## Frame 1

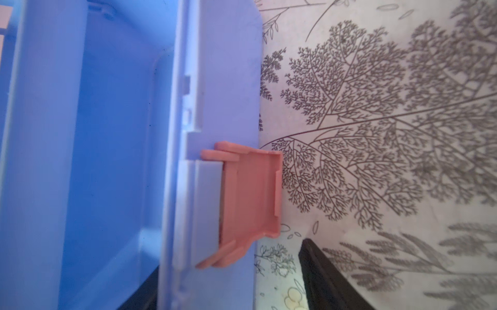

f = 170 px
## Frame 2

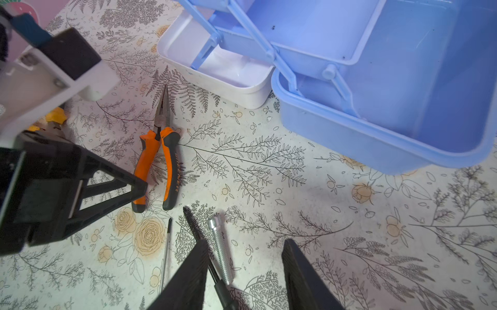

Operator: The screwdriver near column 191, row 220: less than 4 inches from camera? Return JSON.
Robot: {"result": false}
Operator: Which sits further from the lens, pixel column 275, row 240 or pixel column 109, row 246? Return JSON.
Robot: {"result": "pixel column 109, row 246"}
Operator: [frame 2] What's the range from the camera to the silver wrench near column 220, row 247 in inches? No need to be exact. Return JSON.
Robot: {"result_in": 7}
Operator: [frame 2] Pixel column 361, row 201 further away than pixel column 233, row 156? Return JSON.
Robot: {"result": false}
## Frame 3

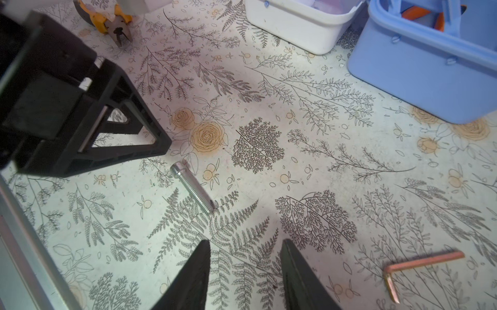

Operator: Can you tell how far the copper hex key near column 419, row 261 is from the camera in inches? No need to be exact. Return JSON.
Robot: {"result_in": 6}
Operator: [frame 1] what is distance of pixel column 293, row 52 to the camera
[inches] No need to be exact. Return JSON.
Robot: {"result_in": 5}
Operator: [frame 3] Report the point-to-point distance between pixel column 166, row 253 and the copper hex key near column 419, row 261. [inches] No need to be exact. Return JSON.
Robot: {"result_in": 9}
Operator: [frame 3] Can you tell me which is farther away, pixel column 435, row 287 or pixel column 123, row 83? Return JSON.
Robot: {"result": "pixel column 435, row 287"}
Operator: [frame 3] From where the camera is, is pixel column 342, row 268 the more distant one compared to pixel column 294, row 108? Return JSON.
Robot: {"result": false}
